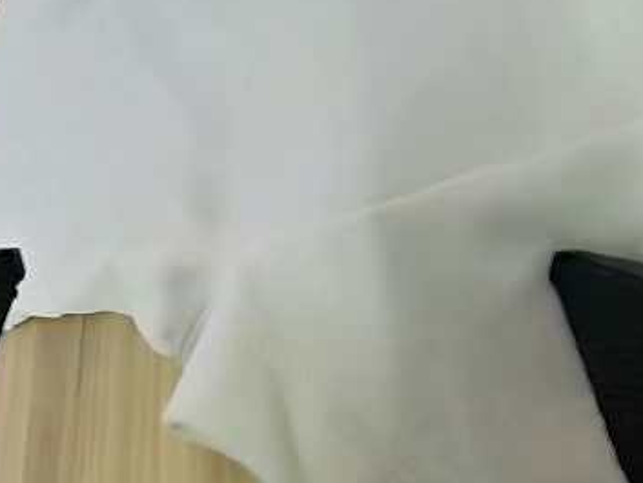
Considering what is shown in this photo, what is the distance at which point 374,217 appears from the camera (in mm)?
107

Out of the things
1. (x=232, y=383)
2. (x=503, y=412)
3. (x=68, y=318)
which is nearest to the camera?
(x=503, y=412)

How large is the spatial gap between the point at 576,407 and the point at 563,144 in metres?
0.040

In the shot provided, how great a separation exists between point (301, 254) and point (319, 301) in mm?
11

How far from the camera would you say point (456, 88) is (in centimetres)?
10.2

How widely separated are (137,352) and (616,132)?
0.430 ft

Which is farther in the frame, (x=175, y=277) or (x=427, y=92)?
(x=175, y=277)

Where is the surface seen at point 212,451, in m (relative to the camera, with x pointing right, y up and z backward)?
(-0.025, -0.047, -0.127)

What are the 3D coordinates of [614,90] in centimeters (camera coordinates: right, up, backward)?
(4.5, 2.3, -8.7)

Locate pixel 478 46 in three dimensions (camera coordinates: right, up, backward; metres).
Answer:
(0.028, 0.036, -0.100)

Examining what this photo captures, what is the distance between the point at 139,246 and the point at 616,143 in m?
0.130

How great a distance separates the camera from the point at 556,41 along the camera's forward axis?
0.303 feet

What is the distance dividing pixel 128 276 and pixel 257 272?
6.6cm

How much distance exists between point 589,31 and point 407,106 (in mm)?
33

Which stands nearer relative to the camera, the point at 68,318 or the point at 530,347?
the point at 530,347

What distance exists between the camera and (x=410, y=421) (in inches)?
3.76

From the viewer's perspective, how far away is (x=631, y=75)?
3.37 inches

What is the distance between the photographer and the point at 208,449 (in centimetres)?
12.8

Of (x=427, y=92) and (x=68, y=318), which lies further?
(x=68, y=318)

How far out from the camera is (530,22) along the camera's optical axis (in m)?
0.095

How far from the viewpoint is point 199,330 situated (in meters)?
0.135

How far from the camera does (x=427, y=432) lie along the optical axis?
0.094 meters

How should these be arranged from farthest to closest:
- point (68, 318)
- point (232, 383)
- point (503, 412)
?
point (68, 318) → point (232, 383) → point (503, 412)
